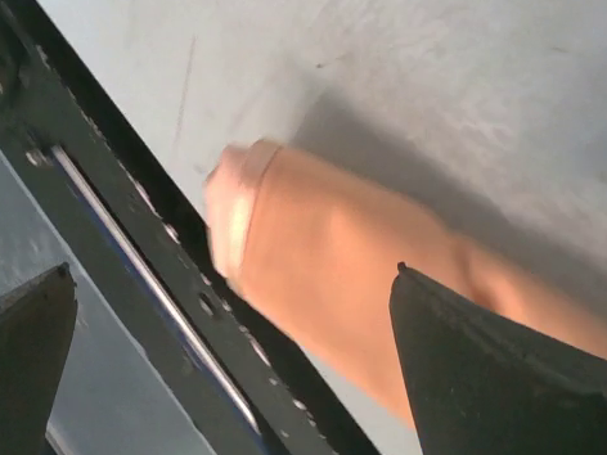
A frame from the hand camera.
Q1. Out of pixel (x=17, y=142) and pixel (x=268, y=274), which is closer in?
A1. pixel (x=268, y=274)

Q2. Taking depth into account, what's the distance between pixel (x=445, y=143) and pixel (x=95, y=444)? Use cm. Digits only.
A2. 52.4

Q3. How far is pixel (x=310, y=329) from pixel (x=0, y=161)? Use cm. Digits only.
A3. 30.3

